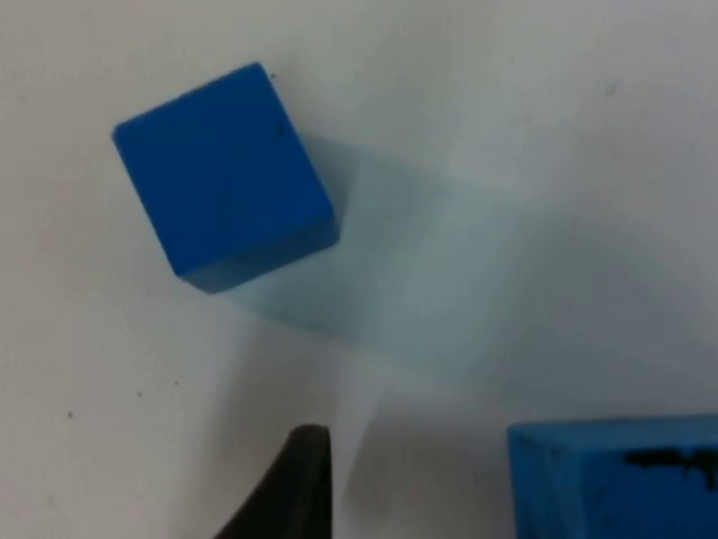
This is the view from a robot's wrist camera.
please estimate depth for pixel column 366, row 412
About 13.5 cm from the camera.
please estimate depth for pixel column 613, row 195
About 14.0 cm from the camera.
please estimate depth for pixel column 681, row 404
About 13.4 cm from the camera.
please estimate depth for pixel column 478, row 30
About 14.6 cm from the camera.
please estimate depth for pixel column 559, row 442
About 9.5 cm from the camera.
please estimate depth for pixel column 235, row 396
About 13.6 cm from the camera.
